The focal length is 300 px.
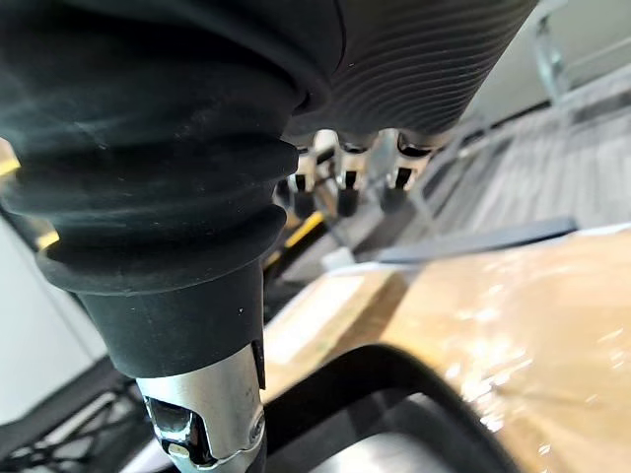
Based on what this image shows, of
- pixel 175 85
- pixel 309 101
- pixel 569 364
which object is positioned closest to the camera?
pixel 175 85

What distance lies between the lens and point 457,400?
0.435 feet

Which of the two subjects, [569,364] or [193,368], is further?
[569,364]

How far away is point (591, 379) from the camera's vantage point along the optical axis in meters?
0.12

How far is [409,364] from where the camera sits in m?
0.16

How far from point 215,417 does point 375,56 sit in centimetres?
9.1

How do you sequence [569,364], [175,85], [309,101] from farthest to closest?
[569,364], [309,101], [175,85]

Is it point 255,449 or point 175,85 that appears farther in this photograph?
point 255,449

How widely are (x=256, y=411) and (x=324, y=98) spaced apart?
0.272 feet

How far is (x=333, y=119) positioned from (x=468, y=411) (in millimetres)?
129

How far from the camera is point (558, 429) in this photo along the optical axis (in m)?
0.11

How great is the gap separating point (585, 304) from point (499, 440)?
86 millimetres

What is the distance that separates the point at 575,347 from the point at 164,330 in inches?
6.67

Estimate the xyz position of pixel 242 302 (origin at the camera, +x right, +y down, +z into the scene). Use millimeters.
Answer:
(-15, 13, 70)

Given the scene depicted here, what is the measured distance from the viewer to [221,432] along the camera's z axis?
3.03 inches

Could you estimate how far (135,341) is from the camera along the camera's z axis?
2.56 inches

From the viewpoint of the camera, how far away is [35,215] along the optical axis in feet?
0.17

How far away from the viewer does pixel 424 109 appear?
0.08 m

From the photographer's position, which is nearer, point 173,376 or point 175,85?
point 175,85

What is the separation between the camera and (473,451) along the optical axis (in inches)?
4.67

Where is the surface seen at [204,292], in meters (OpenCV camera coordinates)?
(-0.022, 0.009, 0.063)

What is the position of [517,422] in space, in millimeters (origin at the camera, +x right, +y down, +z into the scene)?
(85, 71, 121)
